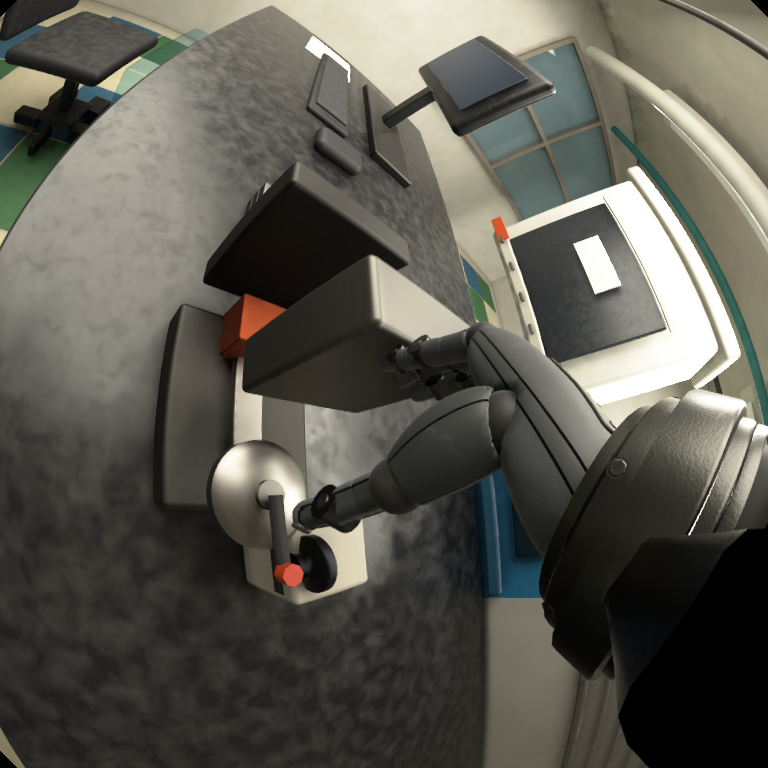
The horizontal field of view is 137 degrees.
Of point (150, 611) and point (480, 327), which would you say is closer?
point (480, 327)

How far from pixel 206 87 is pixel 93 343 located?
69.5 cm

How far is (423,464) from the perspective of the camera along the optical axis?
0.270 feet

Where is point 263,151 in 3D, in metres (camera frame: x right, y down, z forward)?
(-0.279, -0.537, 0.567)

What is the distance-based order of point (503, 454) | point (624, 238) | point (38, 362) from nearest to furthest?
point (503, 454) → point (38, 362) → point (624, 238)

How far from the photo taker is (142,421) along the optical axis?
1.000 ft

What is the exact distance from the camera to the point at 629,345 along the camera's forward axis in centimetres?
178.1

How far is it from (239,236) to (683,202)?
14.315 ft

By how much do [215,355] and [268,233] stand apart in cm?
15.8

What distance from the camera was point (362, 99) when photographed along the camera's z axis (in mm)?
1184

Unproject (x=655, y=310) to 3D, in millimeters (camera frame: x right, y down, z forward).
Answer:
(1866, -505, 1603)

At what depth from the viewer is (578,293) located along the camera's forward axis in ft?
6.570

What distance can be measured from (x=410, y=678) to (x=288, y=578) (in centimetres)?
61.9

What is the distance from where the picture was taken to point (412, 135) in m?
1.639

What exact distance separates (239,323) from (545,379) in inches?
12.86

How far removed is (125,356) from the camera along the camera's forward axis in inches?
11.87

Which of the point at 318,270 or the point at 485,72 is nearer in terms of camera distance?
the point at 318,270

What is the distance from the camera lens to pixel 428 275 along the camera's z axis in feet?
3.515

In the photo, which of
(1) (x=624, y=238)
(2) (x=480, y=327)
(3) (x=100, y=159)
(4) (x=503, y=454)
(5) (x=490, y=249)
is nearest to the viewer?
(4) (x=503, y=454)

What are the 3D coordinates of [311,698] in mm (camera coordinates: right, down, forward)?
(-118, 510, 330)

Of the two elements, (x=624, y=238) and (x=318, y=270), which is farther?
(x=624, y=238)

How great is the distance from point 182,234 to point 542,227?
271.2 cm

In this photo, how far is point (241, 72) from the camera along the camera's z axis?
1.791 ft
